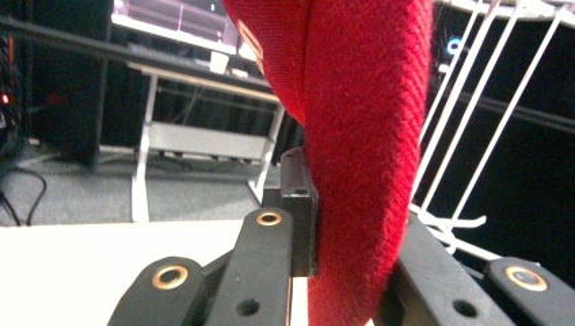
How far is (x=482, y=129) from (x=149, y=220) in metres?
1.49

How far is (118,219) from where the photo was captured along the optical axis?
1298mm

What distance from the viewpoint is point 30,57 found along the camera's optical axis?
1.41 meters

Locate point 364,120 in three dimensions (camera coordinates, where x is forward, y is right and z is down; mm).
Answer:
(62, 16, -9)

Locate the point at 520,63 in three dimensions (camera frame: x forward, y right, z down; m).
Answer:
(1.162, 0.934, -0.396)

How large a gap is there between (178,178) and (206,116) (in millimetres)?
421

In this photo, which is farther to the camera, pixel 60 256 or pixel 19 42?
pixel 19 42

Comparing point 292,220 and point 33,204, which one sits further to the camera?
point 33,204

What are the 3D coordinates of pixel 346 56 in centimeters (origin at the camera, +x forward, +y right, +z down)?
(6.3, 1.3, -2.3)

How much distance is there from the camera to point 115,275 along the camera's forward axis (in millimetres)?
358

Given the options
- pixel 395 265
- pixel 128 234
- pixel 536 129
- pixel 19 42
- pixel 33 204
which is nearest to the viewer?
pixel 395 265

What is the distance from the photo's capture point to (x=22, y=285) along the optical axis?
1.021ft

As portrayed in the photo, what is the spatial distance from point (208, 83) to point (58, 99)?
0.91 meters

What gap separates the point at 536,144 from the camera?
3.564 ft

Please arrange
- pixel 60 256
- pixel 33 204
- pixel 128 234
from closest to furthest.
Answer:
pixel 60 256 < pixel 128 234 < pixel 33 204

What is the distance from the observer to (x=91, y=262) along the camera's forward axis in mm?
364

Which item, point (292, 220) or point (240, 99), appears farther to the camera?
point (240, 99)

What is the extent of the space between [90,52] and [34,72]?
938 mm

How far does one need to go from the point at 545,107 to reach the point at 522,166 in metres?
0.23

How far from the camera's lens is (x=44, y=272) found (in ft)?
1.09

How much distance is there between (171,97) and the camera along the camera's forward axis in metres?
1.67

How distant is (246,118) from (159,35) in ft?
2.31

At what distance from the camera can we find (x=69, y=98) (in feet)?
4.43
